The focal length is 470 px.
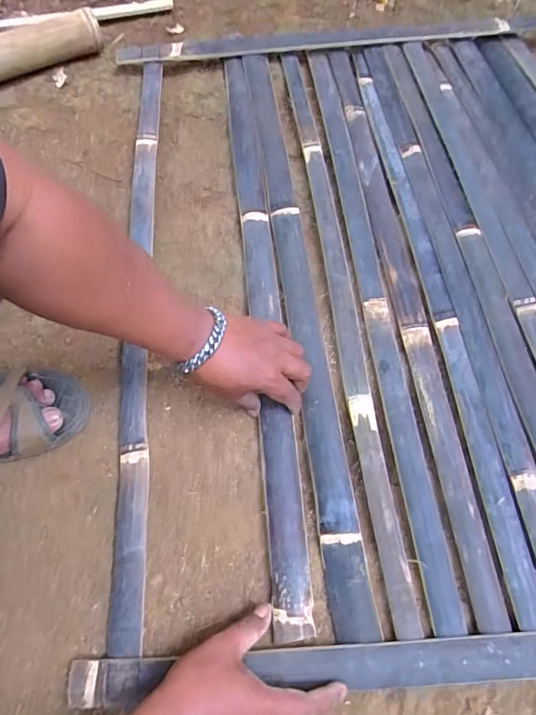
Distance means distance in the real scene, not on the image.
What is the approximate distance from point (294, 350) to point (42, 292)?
0.844 feet

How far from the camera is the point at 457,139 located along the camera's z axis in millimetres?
676

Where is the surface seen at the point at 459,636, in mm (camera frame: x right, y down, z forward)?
(176, 257, 434)

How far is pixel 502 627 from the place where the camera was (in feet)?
1.434

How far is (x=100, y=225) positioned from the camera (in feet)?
1.012

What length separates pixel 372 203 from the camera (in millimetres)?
633

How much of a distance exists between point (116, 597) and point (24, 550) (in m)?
0.115

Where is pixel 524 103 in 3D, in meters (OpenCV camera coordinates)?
(0.389, -0.384, 0.715)

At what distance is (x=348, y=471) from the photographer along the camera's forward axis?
50.6 cm

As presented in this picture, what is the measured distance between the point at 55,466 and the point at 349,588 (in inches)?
13.49

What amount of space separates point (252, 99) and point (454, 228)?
0.359m

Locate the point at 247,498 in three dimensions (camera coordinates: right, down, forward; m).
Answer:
(-0.022, 0.152, 0.508)

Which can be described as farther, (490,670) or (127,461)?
(127,461)

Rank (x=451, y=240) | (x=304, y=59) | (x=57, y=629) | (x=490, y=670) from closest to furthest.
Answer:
(x=490, y=670), (x=57, y=629), (x=451, y=240), (x=304, y=59)

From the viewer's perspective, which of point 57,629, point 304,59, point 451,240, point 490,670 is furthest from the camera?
point 304,59

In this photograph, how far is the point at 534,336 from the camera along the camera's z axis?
55.9 cm

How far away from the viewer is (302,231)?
2.088 ft

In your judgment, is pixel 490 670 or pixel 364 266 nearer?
pixel 490 670

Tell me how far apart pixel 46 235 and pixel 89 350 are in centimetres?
32.9

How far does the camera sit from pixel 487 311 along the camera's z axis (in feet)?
1.858

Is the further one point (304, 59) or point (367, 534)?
point (304, 59)

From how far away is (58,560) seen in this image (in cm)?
49.4

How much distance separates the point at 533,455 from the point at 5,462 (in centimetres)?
57.8
